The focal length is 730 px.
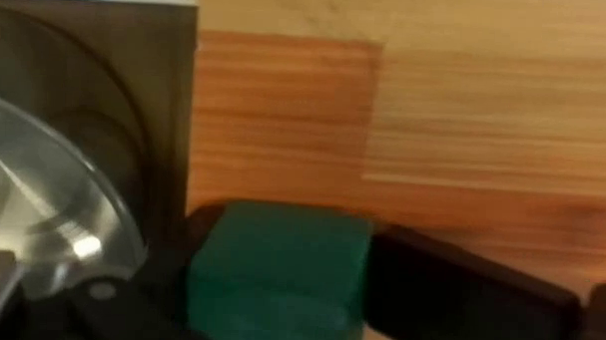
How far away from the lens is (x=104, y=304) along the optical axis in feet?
0.345

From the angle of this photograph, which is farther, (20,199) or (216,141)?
(20,199)

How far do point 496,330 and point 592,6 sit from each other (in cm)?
6.2

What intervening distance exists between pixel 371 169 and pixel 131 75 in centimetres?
10.4

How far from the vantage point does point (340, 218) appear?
15.6 cm

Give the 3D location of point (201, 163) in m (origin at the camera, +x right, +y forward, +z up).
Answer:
(-0.021, 0.153, 0.001)

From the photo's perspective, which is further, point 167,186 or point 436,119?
point 167,186

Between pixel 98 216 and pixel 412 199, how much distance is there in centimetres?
12.4

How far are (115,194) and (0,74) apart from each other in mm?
44

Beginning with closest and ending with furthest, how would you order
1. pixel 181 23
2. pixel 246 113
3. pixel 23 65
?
pixel 246 113 → pixel 23 65 → pixel 181 23

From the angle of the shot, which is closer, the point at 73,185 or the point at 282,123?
the point at 282,123

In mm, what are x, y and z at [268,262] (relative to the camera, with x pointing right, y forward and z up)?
(-7, 139, -17)

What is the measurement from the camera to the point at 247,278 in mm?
133

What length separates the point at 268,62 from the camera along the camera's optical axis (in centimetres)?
14.5

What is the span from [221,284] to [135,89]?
0.381 feet

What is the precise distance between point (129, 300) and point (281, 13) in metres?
0.064

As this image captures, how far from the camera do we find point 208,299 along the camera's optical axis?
0.438 feet

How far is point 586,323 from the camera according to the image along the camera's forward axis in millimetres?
116

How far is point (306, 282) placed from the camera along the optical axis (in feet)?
0.445

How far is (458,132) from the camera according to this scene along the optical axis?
0.153 metres

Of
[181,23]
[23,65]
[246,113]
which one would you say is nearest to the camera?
[246,113]

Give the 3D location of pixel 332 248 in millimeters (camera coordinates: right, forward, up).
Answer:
(5, 146, -15)

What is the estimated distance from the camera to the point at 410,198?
0.160 meters
